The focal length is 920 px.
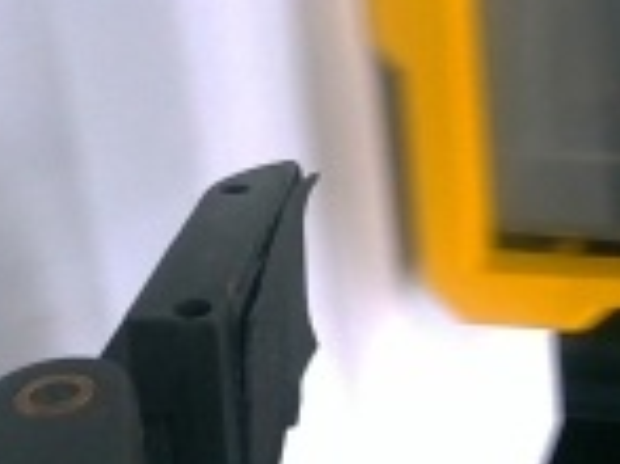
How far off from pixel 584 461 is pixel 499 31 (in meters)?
1.243

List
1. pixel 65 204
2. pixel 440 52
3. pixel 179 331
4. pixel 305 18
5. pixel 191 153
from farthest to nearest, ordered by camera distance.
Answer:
pixel 440 52
pixel 305 18
pixel 191 153
pixel 65 204
pixel 179 331

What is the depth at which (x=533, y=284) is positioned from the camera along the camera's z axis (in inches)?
9.17

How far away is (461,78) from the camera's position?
0.219 m

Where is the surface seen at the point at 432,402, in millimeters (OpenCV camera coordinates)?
(38, 53, 283)

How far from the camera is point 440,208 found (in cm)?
23.5

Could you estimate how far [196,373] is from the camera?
0.077 metres

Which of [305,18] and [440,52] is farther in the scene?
[440,52]

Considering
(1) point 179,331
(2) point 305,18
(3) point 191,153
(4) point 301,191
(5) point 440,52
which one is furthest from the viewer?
(5) point 440,52

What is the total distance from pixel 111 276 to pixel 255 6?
62 mm

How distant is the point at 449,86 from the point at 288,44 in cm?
5.2

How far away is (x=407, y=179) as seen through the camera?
25.2cm

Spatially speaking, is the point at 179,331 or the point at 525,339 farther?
the point at 525,339

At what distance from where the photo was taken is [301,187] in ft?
0.356

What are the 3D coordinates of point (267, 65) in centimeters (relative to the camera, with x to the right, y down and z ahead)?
(-0.8, -3.2, 17.9)

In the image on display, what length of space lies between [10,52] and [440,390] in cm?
20.4

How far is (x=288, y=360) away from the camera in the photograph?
0.096 meters

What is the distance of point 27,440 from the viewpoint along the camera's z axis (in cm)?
6.7

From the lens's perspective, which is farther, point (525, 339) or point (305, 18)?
point (525, 339)

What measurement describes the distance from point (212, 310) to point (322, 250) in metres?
0.128

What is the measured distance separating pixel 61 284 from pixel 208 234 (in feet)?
0.154

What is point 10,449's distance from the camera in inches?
2.60

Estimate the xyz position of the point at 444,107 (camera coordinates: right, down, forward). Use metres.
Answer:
(0.034, -0.031, 0.223)
